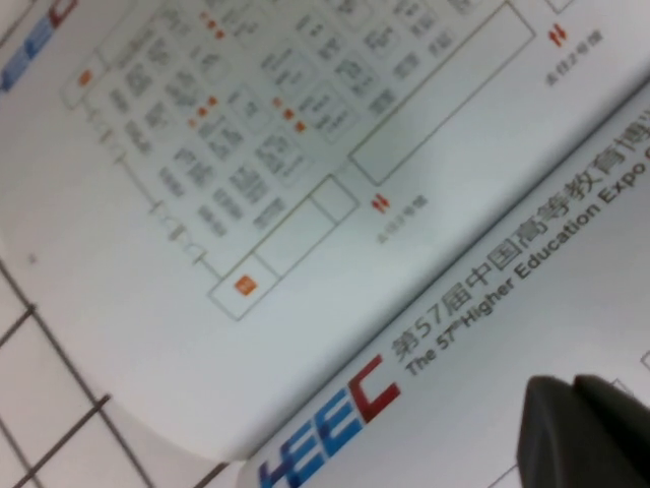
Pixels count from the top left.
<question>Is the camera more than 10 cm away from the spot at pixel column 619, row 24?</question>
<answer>Yep.</answer>
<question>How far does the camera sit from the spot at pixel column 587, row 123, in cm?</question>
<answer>Estimated at 18.8 cm.</answer>
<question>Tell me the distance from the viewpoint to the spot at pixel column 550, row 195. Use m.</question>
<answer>The camera is 0.184 m from the spot at pixel column 550, row 195.</answer>
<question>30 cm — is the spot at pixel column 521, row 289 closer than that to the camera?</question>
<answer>Yep.</answer>
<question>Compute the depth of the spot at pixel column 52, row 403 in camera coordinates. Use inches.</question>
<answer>Somewhere near 9.6 in.</answer>
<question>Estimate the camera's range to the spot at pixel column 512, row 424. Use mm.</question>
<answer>Looks like 179 mm.</answer>
